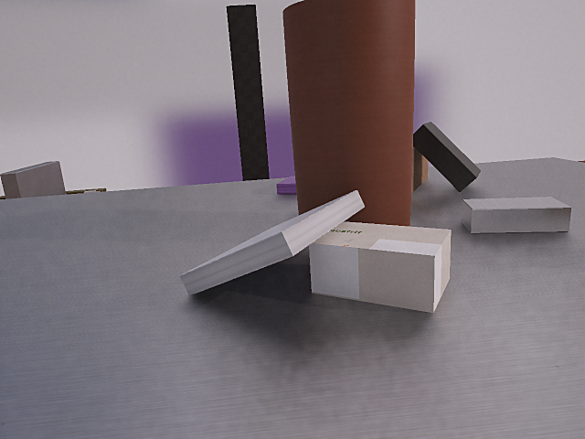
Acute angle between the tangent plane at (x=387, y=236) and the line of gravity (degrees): 90
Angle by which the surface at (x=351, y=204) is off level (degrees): 65
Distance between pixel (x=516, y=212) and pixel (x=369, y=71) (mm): 154
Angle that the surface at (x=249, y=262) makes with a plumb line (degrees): 0
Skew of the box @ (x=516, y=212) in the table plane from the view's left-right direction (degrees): 9
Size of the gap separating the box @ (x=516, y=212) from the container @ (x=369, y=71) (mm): 43
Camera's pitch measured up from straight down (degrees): 75
